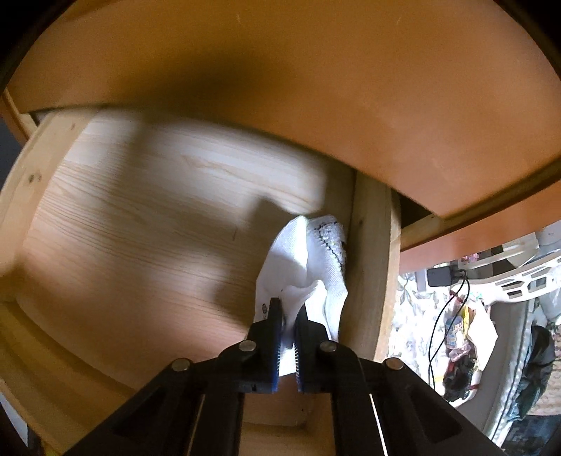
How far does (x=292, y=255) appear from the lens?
146 mm

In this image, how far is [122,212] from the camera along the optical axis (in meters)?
0.154

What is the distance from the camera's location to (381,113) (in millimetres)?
63

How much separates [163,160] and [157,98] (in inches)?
4.68

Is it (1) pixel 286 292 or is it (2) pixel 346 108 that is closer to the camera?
(2) pixel 346 108

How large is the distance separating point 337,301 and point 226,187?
13.6 centimetres

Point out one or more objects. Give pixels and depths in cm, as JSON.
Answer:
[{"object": "pale wooden floor", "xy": [140, 225], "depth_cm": 15.7}, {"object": "underwear", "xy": [309, 270], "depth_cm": 15.4}]

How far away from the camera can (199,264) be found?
16.5cm

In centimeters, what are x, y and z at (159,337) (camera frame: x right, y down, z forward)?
(-9.9, 7.2, 14.0)

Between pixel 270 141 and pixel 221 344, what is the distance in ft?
0.664

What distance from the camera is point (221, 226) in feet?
0.582

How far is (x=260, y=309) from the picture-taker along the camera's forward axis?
0.141 m

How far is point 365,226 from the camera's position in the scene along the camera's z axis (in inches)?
7.35

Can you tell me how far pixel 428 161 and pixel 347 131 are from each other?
40 mm

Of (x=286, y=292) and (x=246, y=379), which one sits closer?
(x=246, y=379)

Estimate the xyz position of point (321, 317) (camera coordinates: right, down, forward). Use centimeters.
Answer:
(2.4, 4.6, 13.3)

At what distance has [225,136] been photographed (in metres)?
0.199

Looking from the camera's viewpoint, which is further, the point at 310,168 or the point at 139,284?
the point at 310,168
